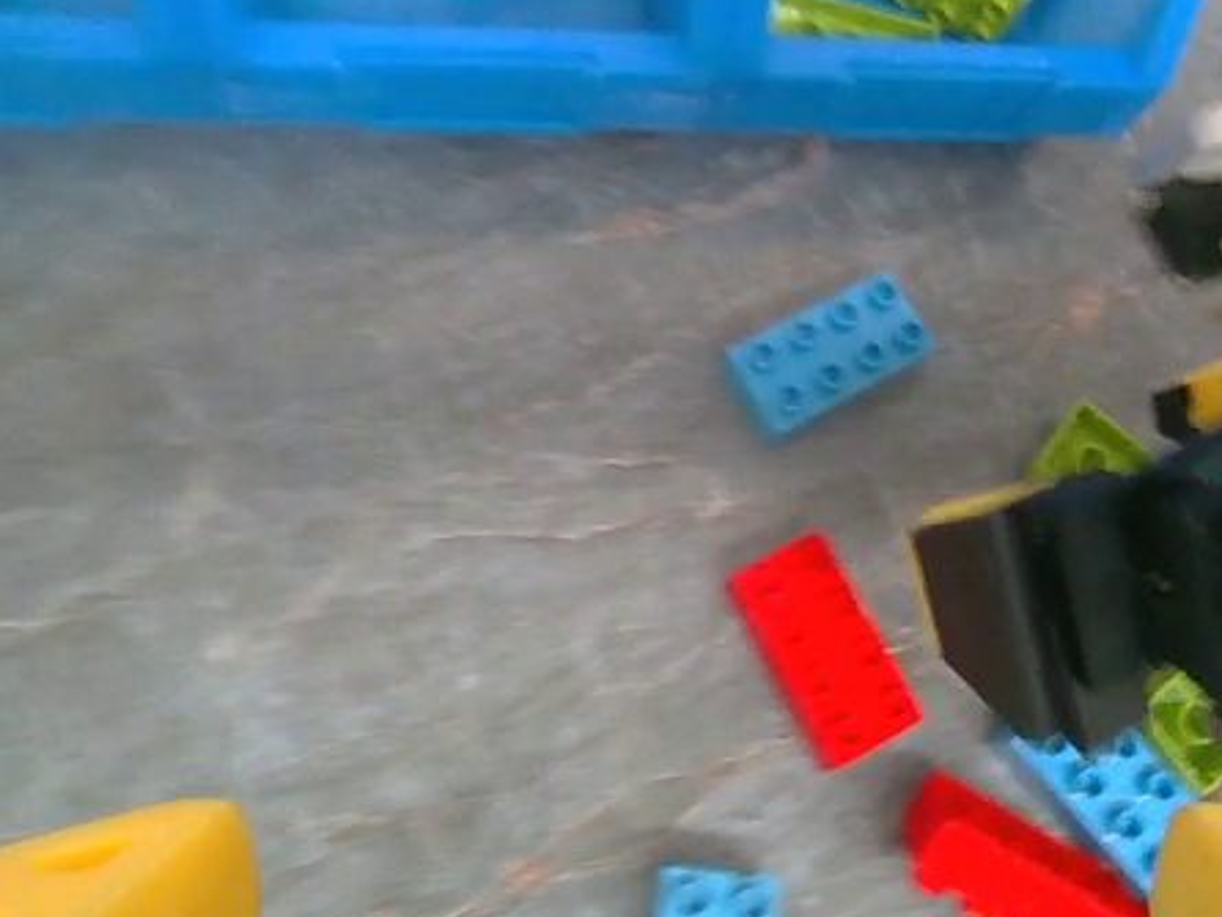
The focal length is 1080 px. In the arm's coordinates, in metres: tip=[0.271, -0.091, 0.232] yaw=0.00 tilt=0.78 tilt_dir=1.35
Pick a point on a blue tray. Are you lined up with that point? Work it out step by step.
Blue tray: at (514, 75)
Spot straight below the gripper: (546, 812)
Error right in the image ≈ -0.018 m
Error up in the image ≈ 0.210 m
Image right, in the arm's axes = (cos(yaw), sin(yaw)) = (cos(0.00), sin(0.00)) = (1.000, 0.000)
Image up, in the arm's axes = (-sin(yaw), cos(yaw)) = (0.000, 1.000)
Move = error right × image right + error up × image up = -0.018 × (1.000, 0.000) + 0.210 × (0.000, 1.000) = (-0.018, 0.210) m
New position = tip + move = (0.271, -0.091) + (-0.018, 0.210) = (0.253, 0.119) m
Length of the move = √((-0.018)² + 0.210²) = 0.211 m
Lined up (within 0.02 m)? 0.211 ≥ 0.02, so no
